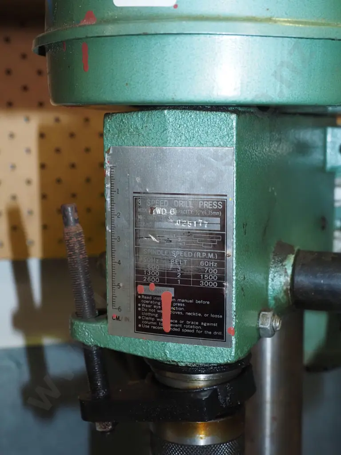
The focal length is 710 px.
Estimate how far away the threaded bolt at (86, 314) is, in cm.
31.0
